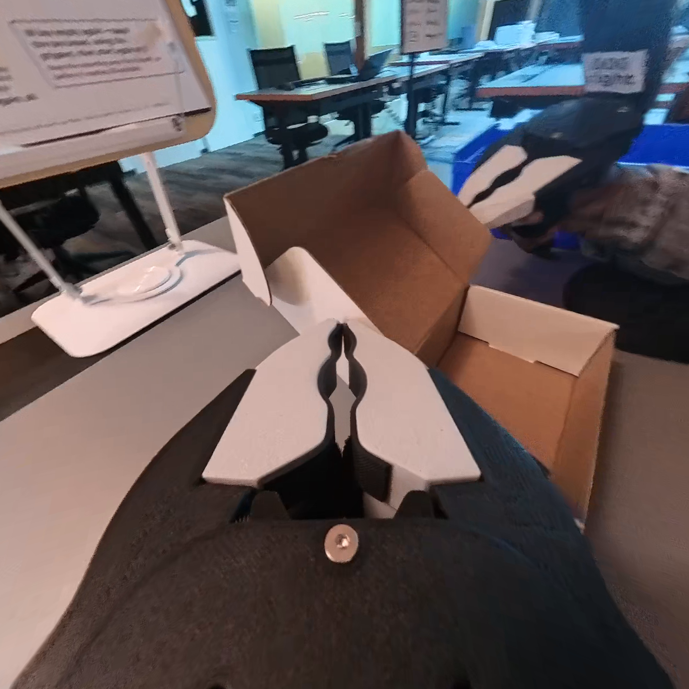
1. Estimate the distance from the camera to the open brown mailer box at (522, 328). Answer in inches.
9.3
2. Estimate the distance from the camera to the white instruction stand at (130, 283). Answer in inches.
14.7
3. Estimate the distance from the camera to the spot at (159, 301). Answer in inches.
13.8
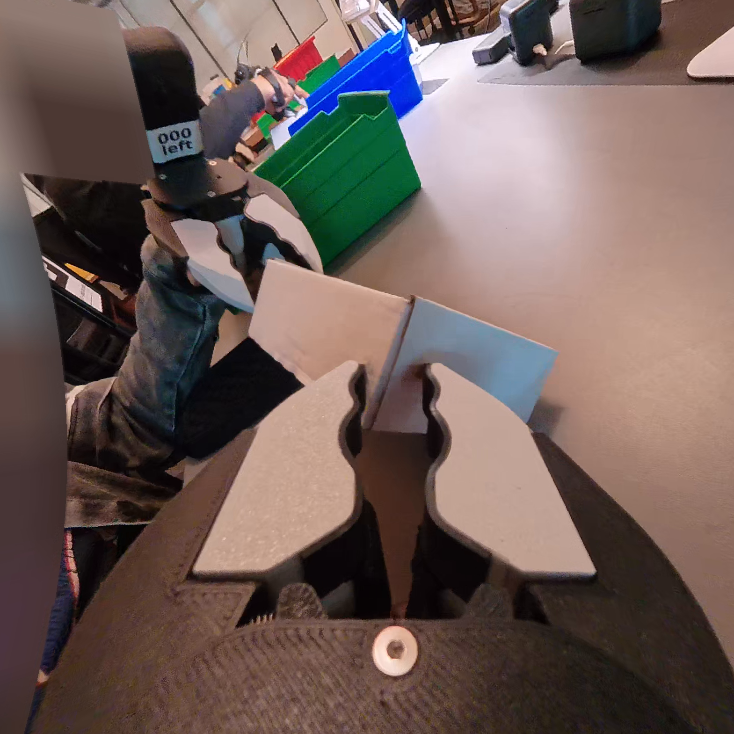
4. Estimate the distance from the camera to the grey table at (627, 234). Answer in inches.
9.7
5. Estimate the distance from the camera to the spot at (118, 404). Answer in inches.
17.6
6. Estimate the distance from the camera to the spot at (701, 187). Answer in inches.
9.3
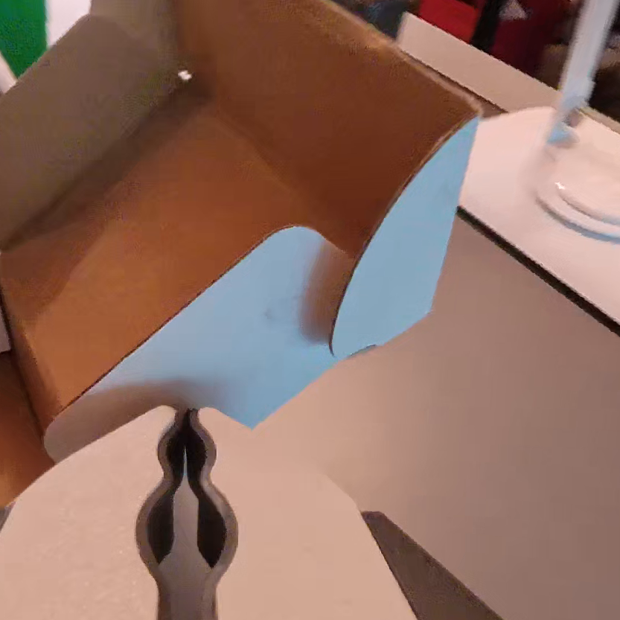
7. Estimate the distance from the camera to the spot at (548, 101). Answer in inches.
22.2
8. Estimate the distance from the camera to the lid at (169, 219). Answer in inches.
8.2
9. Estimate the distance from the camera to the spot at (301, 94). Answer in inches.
7.2
